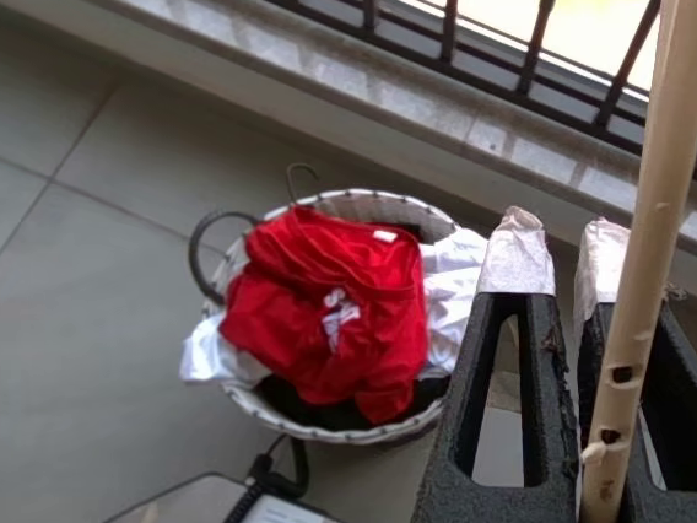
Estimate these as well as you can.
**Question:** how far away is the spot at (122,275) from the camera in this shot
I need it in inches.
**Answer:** 58.9 in

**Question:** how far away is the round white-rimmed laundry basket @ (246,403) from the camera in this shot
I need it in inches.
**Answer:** 41.7 in

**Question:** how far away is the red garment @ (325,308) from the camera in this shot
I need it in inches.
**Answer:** 40.4 in

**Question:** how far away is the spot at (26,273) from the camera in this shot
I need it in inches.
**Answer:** 59.6 in

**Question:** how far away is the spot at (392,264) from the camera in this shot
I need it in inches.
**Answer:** 41.4 in

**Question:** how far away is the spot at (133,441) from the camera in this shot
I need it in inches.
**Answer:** 55.2 in

